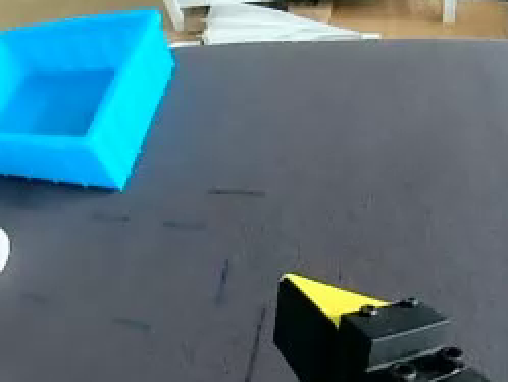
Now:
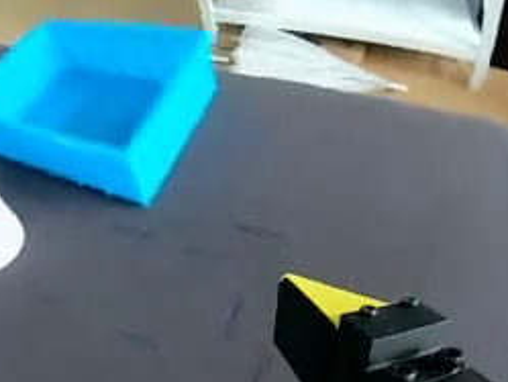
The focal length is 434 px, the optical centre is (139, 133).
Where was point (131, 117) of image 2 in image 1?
[92, 105]
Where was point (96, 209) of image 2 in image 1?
[73, 202]
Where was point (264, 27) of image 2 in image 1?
[228, 4]
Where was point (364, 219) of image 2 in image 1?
[340, 162]
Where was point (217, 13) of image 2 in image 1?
out of view
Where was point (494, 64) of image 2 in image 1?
out of view
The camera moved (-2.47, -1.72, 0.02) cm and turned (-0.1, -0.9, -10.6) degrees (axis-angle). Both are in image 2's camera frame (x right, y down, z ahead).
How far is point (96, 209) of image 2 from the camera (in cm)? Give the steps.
Same point in image 1: (73, 202)
Lens distortion: small
Corrected for the turn = (73, 202) rotated by (0.1, 0.9, 10.6) degrees = (68, 188)
Shift in x = 68 - 96 = -28 px
Pixels from centre = 68 - 139 = -71 px
Depth = (focal length * move right - pixels from centre * move ahead) / shift = (434 * (-2.47) - (-71) * 0.02) / (-28) = (-1071.98 - (-1.42)) / (-28) = -1070.56 / (-28) = 38.2 cm
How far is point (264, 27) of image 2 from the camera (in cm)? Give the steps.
Same point in image 1: (228, 4)
Lens distortion: too large to triangulate
Depth by eye ~ 159.0 cm
